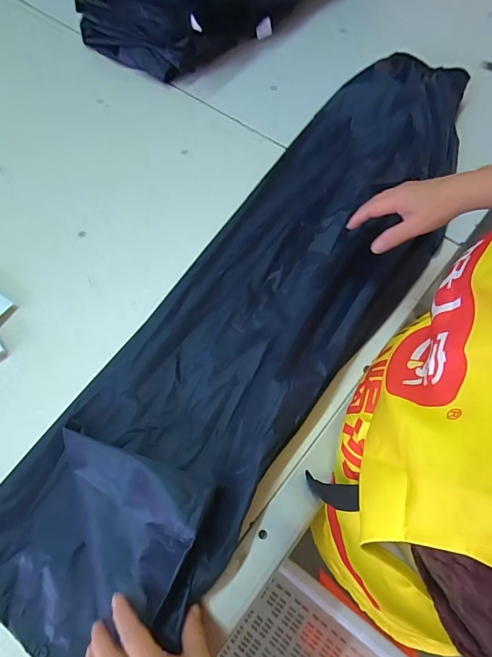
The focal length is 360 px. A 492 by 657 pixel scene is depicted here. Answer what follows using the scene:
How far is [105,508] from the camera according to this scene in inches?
14.50

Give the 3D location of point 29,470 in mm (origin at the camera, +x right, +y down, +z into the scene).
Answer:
(-255, 170, 397)

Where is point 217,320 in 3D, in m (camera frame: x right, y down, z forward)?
(-0.042, -0.005, 0.503)

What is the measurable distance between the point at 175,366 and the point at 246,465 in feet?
0.536

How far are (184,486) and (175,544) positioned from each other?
0.056 meters

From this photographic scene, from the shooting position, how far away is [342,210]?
0.584 meters

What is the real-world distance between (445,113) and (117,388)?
2.345ft

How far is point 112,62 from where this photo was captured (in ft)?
2.526

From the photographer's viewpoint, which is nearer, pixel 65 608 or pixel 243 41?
pixel 65 608

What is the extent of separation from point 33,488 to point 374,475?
373 millimetres

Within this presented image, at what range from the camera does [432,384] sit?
25.1 cm

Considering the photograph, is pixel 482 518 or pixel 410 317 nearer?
pixel 482 518

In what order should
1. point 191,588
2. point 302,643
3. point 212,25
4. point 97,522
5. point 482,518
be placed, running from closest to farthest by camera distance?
point 482,518, point 191,588, point 97,522, point 212,25, point 302,643

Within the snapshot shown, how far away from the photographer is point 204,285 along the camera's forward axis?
52.6 centimetres

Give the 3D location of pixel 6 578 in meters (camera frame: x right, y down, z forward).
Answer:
(-0.257, 0.270, 0.348)

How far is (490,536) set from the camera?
0.167m

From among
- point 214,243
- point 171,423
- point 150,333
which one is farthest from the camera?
point 214,243

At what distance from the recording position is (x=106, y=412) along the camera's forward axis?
1.392 feet

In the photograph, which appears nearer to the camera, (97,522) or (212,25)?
(97,522)

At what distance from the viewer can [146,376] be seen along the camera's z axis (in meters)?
0.455

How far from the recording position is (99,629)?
30.2 centimetres

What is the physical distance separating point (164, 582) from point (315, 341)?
317 millimetres

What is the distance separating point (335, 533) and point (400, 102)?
68.8cm
